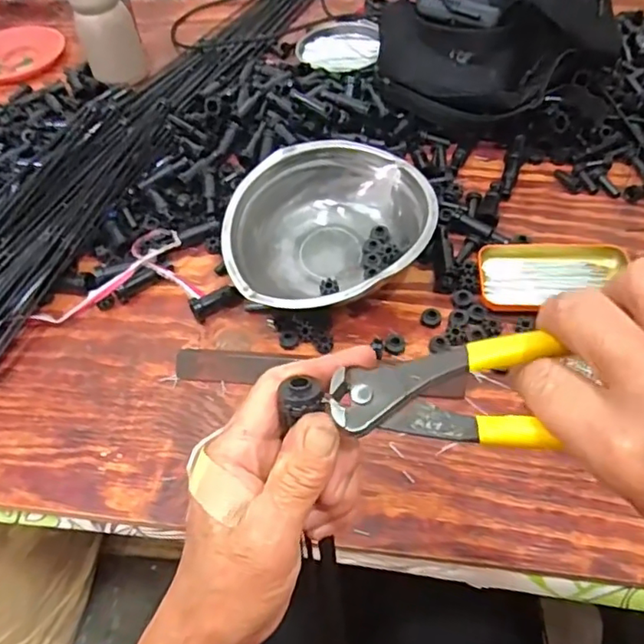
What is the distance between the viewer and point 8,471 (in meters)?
0.51

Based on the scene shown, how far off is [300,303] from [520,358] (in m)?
0.30

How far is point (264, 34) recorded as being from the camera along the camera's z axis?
3.145 ft

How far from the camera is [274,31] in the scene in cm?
97.0

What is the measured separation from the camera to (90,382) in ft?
1.84

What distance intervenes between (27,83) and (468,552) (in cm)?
94.2

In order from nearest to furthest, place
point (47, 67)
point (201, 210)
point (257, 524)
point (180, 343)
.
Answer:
point (257, 524), point (180, 343), point (201, 210), point (47, 67)

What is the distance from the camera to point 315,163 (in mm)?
587

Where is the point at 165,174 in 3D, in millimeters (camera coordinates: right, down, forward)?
(-190, -180, 704)

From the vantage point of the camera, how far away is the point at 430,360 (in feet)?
0.82

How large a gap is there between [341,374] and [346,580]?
670 mm

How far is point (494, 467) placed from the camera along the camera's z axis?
481mm

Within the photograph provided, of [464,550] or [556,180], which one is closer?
[464,550]

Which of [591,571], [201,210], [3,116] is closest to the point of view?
[591,571]

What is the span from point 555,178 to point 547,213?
0.06m

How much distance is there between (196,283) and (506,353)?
1.454 feet

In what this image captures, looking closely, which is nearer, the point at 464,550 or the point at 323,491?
the point at 323,491

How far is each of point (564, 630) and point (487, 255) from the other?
0.82 meters

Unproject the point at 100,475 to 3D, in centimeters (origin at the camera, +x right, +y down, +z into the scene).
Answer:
(-19.1, 13.3, 49.9)

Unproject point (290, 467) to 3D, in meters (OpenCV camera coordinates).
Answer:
(-0.013, 0.061, 0.244)

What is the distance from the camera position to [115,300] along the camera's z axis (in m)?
0.62

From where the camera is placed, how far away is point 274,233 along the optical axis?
622mm

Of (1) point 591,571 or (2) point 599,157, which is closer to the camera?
(1) point 591,571
